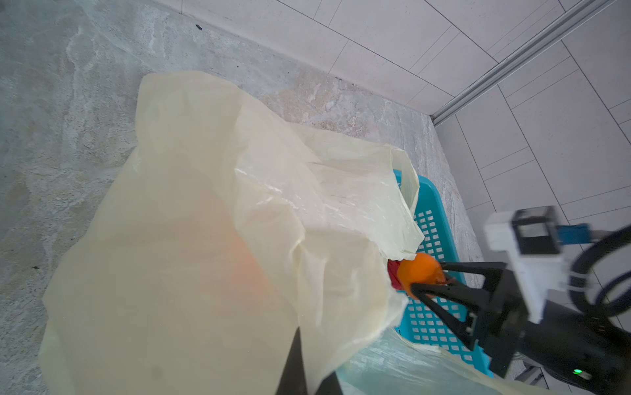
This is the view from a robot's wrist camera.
Point x=539, y=322 sits 20.4 centimetres from the camera.
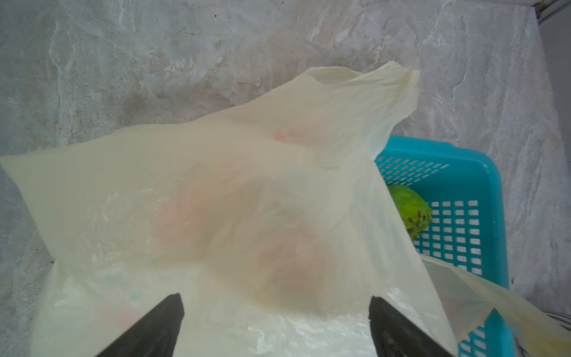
Point x=440, y=59 sits 35.6 centimetres from the camera.
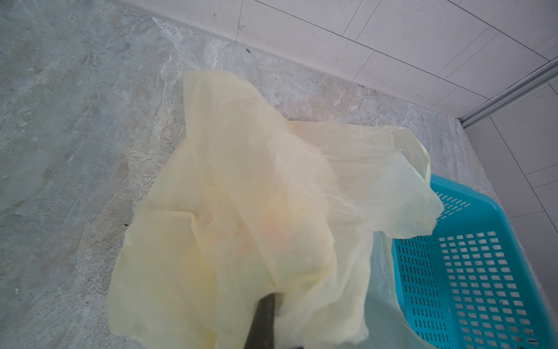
Point x=103, y=59 sits 30.7 centimetres from the camera.
